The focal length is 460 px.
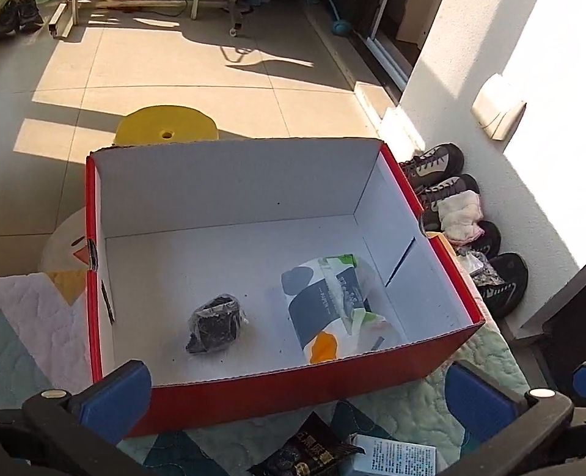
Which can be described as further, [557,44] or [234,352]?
[557,44]

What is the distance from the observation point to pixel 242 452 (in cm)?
32.7

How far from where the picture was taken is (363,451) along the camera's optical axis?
30.4cm

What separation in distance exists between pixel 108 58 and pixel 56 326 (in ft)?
4.276

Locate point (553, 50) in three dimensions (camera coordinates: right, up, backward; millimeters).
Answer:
(481, 353, -698)

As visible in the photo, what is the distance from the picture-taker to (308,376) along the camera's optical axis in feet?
0.936

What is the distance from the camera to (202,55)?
148.8 cm

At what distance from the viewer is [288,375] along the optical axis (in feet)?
0.886

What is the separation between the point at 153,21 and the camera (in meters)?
1.620

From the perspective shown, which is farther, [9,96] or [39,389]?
[9,96]

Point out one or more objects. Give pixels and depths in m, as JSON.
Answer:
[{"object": "small pale blue printed carton", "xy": [392, 462], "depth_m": 0.311}, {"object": "dark foil snack packet", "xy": [303, 459], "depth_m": 0.297}]

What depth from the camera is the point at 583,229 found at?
68.0 cm

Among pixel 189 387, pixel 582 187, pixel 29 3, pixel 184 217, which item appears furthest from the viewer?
pixel 29 3

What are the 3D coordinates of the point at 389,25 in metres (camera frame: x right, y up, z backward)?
(0.403, 0.899, -1.757)

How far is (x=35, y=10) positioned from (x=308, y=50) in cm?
111.5

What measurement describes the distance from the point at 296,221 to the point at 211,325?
17.5 centimetres

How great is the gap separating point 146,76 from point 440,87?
2.905 ft

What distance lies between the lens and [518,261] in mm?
808
